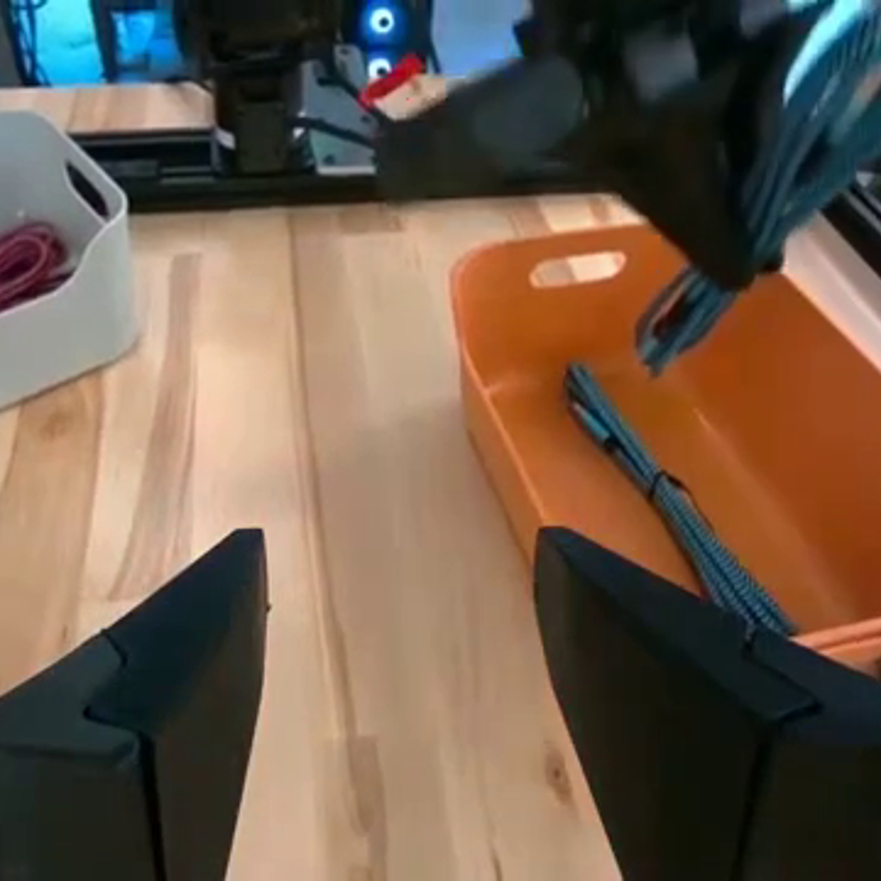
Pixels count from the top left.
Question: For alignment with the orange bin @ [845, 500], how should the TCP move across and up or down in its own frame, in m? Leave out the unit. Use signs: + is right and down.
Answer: [0.191, 0.081]

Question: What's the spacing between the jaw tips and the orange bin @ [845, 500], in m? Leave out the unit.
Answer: 0.283

